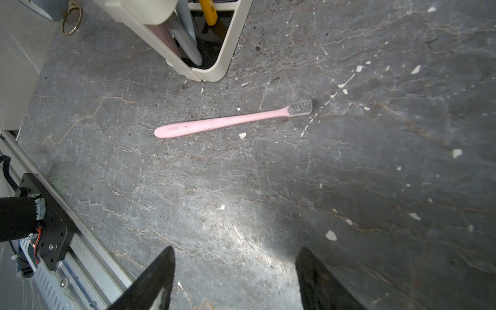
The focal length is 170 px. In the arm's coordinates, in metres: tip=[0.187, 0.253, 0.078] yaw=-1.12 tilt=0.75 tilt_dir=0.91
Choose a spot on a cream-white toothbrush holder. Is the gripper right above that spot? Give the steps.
Cream-white toothbrush holder: pixel (225, 61)
Spot straight below the gripper: (268, 230)
Gap right in the image ~ -0.040 m
Gap up in the image ~ 0.161 m
Image right, in the arm's axes = (cos(yaw), sin(yaw)) = (cos(-1.12), sin(-1.12)) = (0.436, -0.900)
Image up, in the arm's axes = (-sin(yaw), cos(yaw)) = (0.900, 0.436)
Move = gap right * image right + gap up * image up = -0.040 * (0.436, -0.900) + 0.161 * (0.900, 0.436) = (0.127, 0.106) m
Goal = tip + move = (0.187, 0.253) + (0.127, 0.106) = (0.314, 0.359) m
Length of the move = sqrt(0.127**2 + 0.106**2) = 0.165 m
Lined up (within 0.02 m)? 0.165 >= 0.02, so no
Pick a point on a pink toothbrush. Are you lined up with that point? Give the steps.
Pink toothbrush: pixel (228, 122)
Spot straight below the gripper: (268, 230)
Gap right in the image ~ -0.038 m
Gap up in the image ~ 0.097 m
Image right, in the arm's axes = (cos(yaw), sin(yaw)) = (cos(-1.12), sin(-1.12)) = (0.436, -0.900)
Image up, in the arm's axes = (-sin(yaw), cos(yaw)) = (0.900, 0.436)
Move = gap right * image right + gap up * image up = -0.038 * (0.436, -0.900) + 0.097 * (0.900, 0.436) = (0.071, 0.076) m
Goal = tip + move = (0.187, 0.253) + (0.071, 0.076) = (0.258, 0.329) m
Length of the move = sqrt(0.071**2 + 0.076**2) = 0.104 m
Lined up (within 0.02 m)? 0.104 >= 0.02, so no
